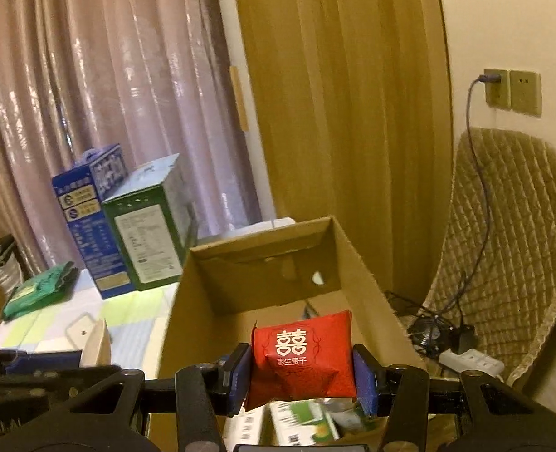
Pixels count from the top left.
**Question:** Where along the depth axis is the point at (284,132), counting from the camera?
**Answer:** 75.2 centimetres

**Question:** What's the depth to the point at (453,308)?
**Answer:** 76.9 centimetres

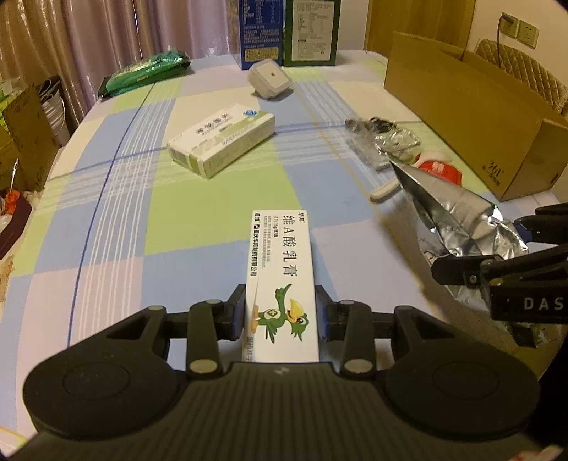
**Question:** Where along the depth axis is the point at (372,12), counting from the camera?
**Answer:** 57.0 centimetres

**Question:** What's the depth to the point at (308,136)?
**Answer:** 33.0 centimetres

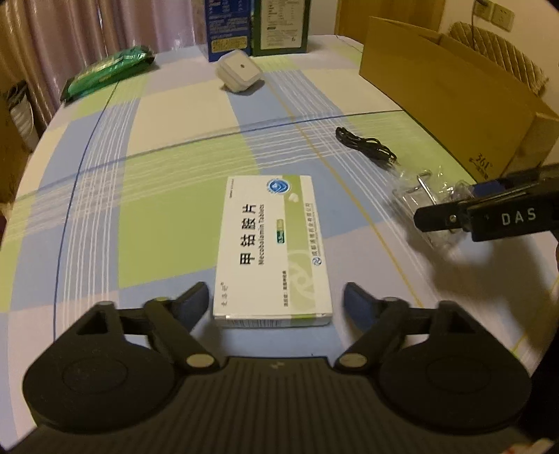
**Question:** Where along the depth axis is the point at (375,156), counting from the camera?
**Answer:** 27.2 centimetres

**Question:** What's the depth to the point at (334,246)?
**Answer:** 20.6 centimetres

